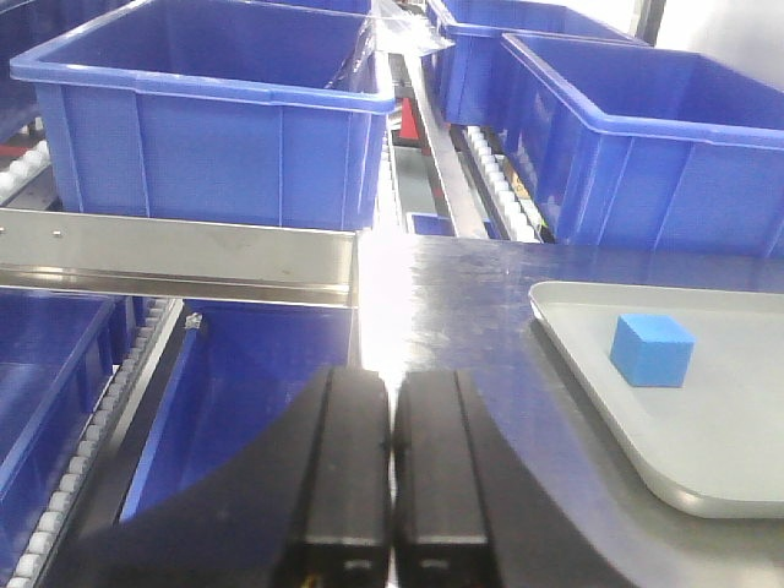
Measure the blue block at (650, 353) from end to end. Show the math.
Real size ≈ 4.9 cm
Edge pixels: (644, 385), (659, 314)
Size in the image = √((659 - 644)² + (385 - 314)²) = 73 px
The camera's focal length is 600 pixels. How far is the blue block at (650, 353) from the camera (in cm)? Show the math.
Depth = focal length · real size / size in the image = 600 · 4.9 / 73 = 40.3 cm
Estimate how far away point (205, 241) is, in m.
0.629
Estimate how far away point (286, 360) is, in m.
1.210
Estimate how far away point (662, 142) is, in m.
0.601
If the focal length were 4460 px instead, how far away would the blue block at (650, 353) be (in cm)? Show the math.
Depth = focal length · real size / size in the image = 4460 · 4.9 / 73 = 299.4 cm
